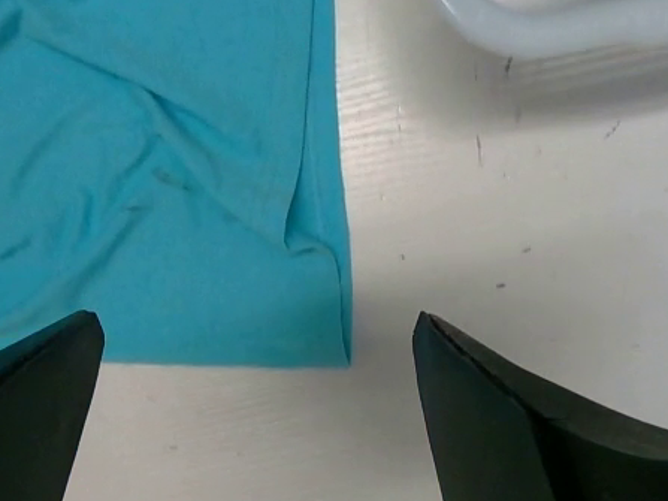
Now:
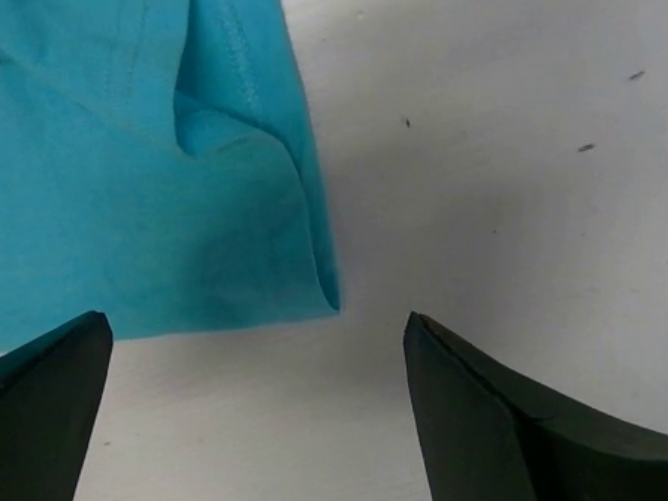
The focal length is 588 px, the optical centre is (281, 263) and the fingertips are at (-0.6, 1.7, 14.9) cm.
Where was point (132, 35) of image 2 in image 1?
[266, 186]
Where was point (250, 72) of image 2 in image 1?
[321, 217]
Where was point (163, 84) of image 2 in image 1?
[282, 211]
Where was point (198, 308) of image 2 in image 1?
[262, 351]
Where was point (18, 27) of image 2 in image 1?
[210, 172]
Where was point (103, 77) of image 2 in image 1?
[249, 203]
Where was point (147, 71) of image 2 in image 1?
[272, 204]
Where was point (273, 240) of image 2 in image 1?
[318, 313]
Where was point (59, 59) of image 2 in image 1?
[227, 191]
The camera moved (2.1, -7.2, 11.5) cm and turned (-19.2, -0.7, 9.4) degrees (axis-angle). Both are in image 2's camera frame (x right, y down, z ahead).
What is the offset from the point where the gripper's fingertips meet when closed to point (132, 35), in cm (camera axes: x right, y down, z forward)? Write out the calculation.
Match in image 1: (266, 186)
Lens distortion: small
Corrected for the turn = (266, 186) rotated by (19.2, 0.7, -9.4) degrees = (241, -28)
Shift in x = 241 − 132 = 109 px
Pixels from centre = 241 − 281 = -40 px
Depth = (focal length × move right − pixels from centre × move ahead) / shift = (588 × 2.1 − (-40) × 11.5) / 109 = (1234.8 − (-460)) / 109 = 1694.8 / 109 = 15.5 cm
Right of the camera = (x − centre x) × depth / focal length = (132 − 281) × 15.5 / 588 = -3.9 cm
Down from the camera = (y − centre y) × depth / focal length = (35 − 263) × 15.5 / 588 = -6.0 cm
Offset = (right, down, depth) − fingertips = (-3.9, -6.0, 15.5) − (-0.6, 1.7, 14.9) = (-3.3, -7.7, 0.6) cm
Would closing now pinch that exact spot? no
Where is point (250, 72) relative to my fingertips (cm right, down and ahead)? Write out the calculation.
Match in image 1: (321, 217)
Lens distortion: small
Corrected for the turn = (321, 217) rotated by (19.2, 0.7, -9.4) degrees = (306, -1)
Shift in y = -1 − 72 = -73 px
Pixels from centre = -1 − 263 = -264 px
Depth = (focal length × move down − pixels from centre × move ahead) / shift = (588 × (-7.2) − (-264) × 11.5) / (-73) = (-4233.6 − (-3036)) / (-73) = -1197.6 / (-73) = 16.4 cm
Right of the camera = (x − centre x) × depth / focal length = (250 − 281) × 16.4 / 588 = -0.9 cm
Down from the camera = (y − centre y) × depth / focal length = (72 − 263) × 16.4 / 588 = -5.3 cm
Offset = (right, down, depth) − fingertips = (-0.9, -5.3, 16.4) − (-0.6, 1.7, 14.9) = (-0.3, -7.0, 1.5) cm
Would closing now pinch that exact spot? no
